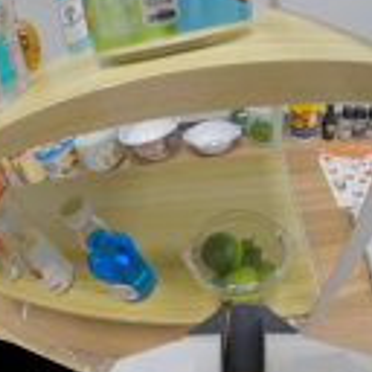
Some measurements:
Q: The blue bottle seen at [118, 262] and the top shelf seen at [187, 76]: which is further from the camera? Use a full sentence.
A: Checking the blue bottle seen at [118, 262] against the top shelf seen at [187, 76], the farther from the camera turns out to be the blue bottle.
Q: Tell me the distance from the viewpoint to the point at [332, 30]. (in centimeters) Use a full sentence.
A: The distance between the lens and the point at [332, 30] is 7.3 cm.
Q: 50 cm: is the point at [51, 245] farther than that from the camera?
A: no
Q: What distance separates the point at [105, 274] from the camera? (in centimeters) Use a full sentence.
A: By my estimate, the point at [105, 274] is 15.9 cm from the camera.
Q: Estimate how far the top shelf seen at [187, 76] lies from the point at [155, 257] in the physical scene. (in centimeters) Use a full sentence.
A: Measured point to point, the point at [155, 257] and the top shelf seen at [187, 76] are 19.3 cm apart.
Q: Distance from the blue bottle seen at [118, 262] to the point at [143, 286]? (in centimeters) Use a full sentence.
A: distance from the point at [143, 286] to the blue bottle seen at [118, 262] is roughly 3.8 cm
